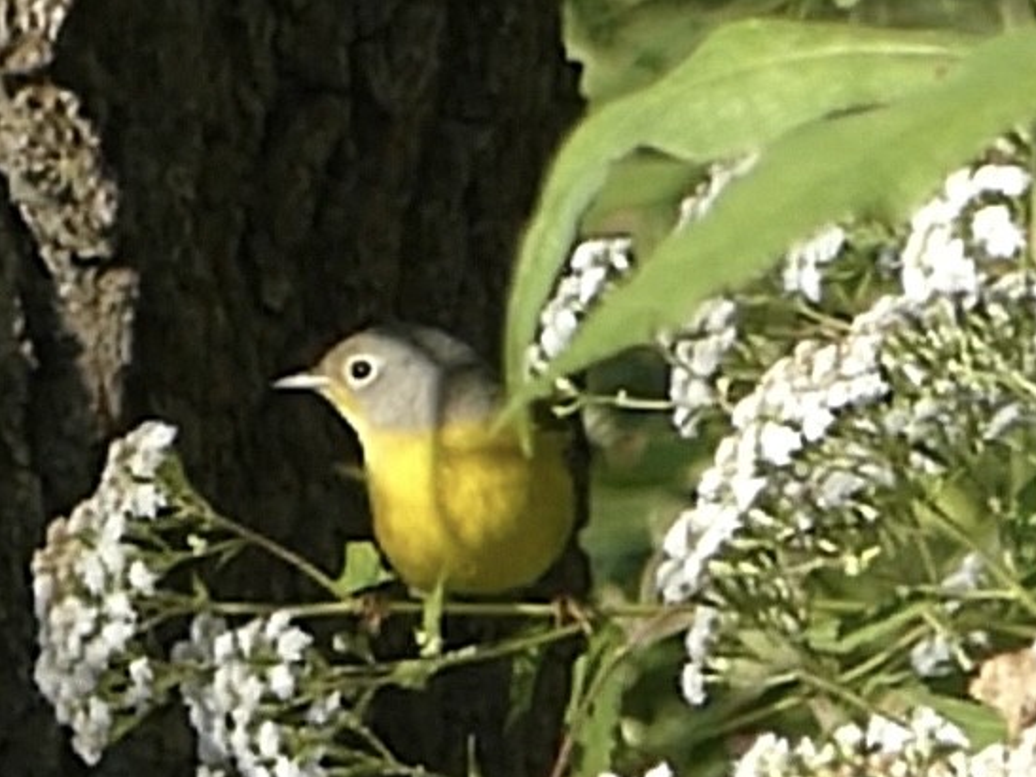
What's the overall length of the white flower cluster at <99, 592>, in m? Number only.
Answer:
0.074
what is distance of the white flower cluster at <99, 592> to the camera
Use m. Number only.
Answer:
1.127
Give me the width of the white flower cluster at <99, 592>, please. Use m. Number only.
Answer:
0.026
